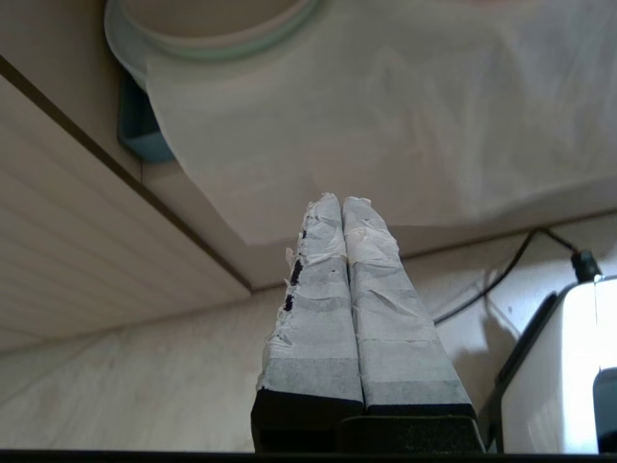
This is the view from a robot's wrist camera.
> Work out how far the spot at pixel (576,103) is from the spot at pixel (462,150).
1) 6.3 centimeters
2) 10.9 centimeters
2) 10.9 centimeters
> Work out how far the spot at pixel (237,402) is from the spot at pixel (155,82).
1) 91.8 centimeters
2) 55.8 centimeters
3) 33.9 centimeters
2) 55.8 centimeters
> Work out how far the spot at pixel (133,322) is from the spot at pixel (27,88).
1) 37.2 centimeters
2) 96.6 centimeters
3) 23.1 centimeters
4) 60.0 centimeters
4) 60.0 centimeters
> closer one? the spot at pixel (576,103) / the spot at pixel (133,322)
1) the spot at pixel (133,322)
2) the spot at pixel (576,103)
2) the spot at pixel (576,103)
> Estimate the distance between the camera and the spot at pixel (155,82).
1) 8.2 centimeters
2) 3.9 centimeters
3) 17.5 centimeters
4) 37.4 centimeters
4) 37.4 centimeters
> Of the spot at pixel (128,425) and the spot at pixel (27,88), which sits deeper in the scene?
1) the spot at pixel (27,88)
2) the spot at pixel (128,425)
2) the spot at pixel (128,425)
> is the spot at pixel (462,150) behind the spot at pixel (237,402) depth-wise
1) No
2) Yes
1) No
